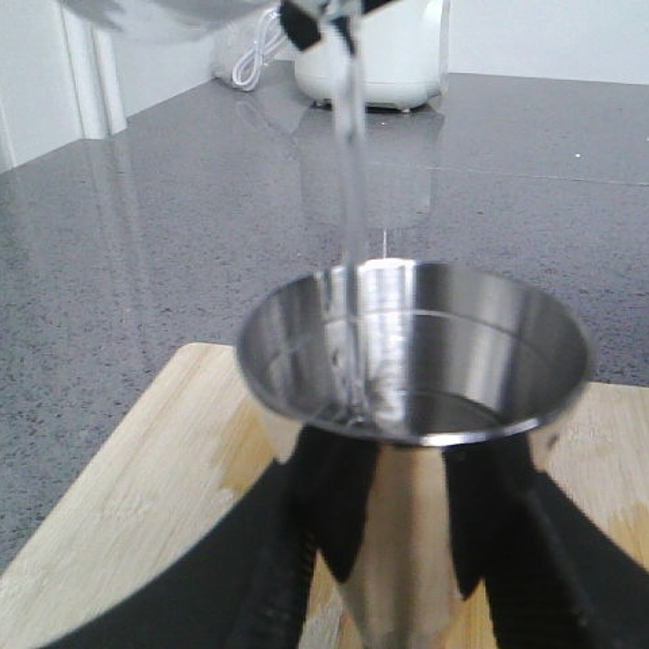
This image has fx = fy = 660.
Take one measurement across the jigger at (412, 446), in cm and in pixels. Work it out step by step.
Physical span ≈ 4.2 cm
Opposite edges: (238, 351), (515, 502)
Span in pixels = √((515 - 238)² + (502 - 351)²) = 315 px
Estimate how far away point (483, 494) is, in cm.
7.9
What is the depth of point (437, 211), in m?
0.602
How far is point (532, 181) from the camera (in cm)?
68.8
